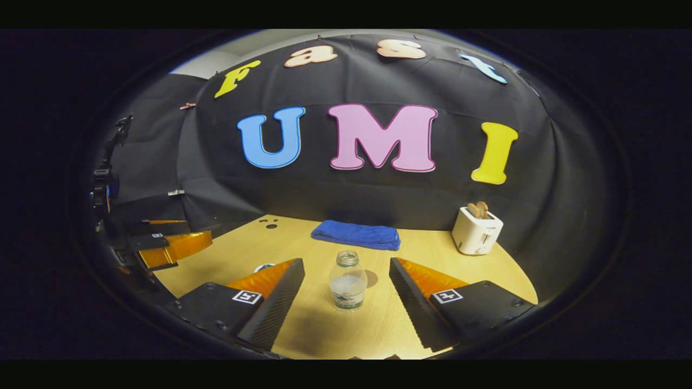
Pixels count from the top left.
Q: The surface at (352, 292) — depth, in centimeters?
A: 30.4cm
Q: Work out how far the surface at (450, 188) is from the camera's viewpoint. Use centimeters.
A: 62.7cm
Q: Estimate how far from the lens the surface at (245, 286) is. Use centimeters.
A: 9.3cm
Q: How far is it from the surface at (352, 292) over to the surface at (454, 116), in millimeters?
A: 750mm
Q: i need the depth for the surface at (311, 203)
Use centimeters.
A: 80.3cm
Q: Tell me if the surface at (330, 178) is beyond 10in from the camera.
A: yes
